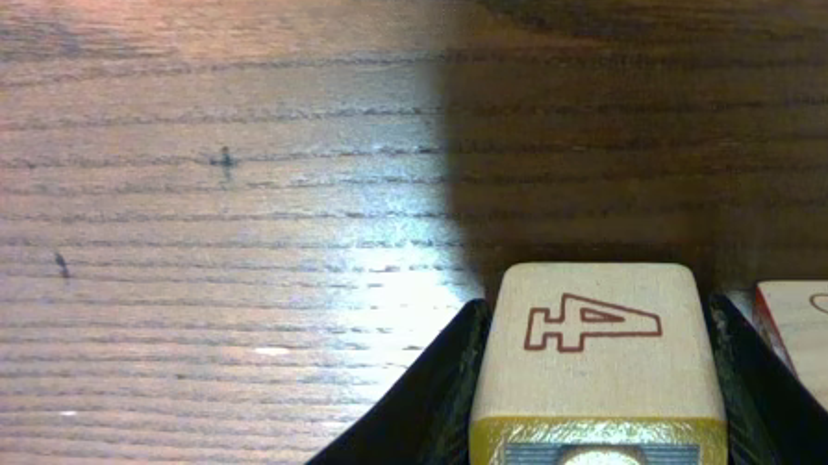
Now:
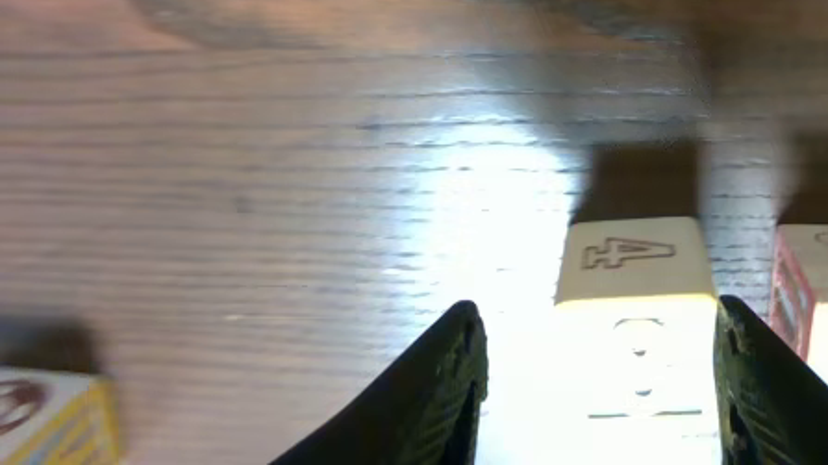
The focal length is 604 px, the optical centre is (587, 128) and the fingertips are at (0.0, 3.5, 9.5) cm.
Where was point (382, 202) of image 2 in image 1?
[248, 261]
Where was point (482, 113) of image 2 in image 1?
[372, 141]
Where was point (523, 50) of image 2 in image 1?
[422, 55]
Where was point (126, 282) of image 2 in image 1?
out of view
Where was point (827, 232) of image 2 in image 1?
[825, 292]
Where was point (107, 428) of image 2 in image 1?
out of view
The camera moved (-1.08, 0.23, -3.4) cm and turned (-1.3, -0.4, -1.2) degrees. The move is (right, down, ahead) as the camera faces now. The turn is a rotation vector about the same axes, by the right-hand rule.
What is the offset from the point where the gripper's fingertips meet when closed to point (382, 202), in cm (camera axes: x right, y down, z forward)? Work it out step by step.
Same point in image 1: (248, 261)
Lens distortion: small
Without the rotation = (248, 261) rotated by (1.3, 0.4, 1.2) degrees = (253, 239)
Shift in x = 253 − 382 = -129 px
Pixels from centre = 253 − 587 = -334 px
Depth = (focal length × move right − pixels from centre × move ahead) / shift = (604 × (-1.08) − (-334) × (-3.4)) / (-129) = (-652.32 − 1135.6) / (-129) = -1787.92 / (-129) = 13.9 cm
Right of the camera = (x − centre x) × depth / focal length = (382 − 587) × 13.9 / 604 = -4.7 cm
Down from the camera = (y − centre y) × depth / focal length = (202 − 128) × 13.9 / 604 = 1.7 cm
From the fingertips = (right, down, depth) − fingertips = (-4.7, 1.7, 13.9) − (0.0, 3.5, 9.5) = (-4.7, -1.8, 4.4) cm
If I closed now, would that point be between the fingertips? no
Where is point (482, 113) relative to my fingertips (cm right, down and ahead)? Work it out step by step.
Same point in image 1: (372, 141)
Lens distortion: small
Without the rotation = (372, 141) rotated by (1.3, 0.4, 1.2) degrees = (377, 123)
Shift in x = 377 − 482 = -105 px
Pixels from centre = 377 − 587 = -210 px
Depth = (focal length × move right − pixels from centre × move ahead) / shift = (604 × (-1.08) − (-210) × (-3.4)) / (-105) = (-652.32 − 714) / (-105) = -1366.32 / (-105) = 13.0 cm
Right of the camera = (x − centre x) × depth / focal length = (482 − 587) × 13.0 / 604 = -2.3 cm
Down from the camera = (y − centre y) × depth / focal length = (113 − 128) × 13.0 / 604 = -0.3 cm
From the fingertips = (right, down, depth) − fingertips = (-2.3, -0.3, 13.0) − (0.0, 3.5, 9.5) = (-2.3, -3.8, 3.5) cm
If I closed now, would that point be between the fingertips? no
